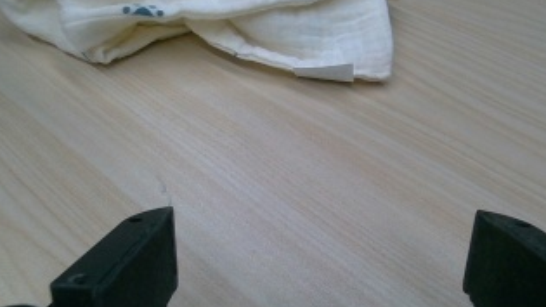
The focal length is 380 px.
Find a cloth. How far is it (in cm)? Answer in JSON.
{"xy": [316, 33], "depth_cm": 19.4}
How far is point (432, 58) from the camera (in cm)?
21.3
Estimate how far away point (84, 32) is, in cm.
17.1
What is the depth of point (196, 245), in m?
0.139
